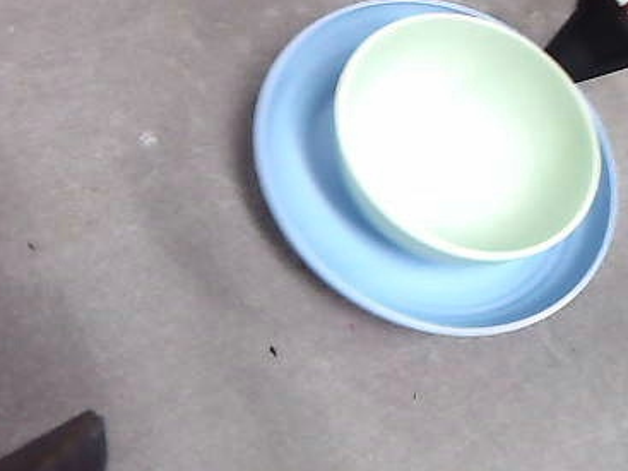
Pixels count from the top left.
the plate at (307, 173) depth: 16 inches
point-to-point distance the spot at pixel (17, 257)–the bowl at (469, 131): 10 inches
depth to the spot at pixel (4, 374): 14 inches
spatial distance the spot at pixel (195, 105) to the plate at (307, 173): 3 inches
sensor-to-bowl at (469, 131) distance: 17 inches
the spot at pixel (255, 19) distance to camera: 19 inches
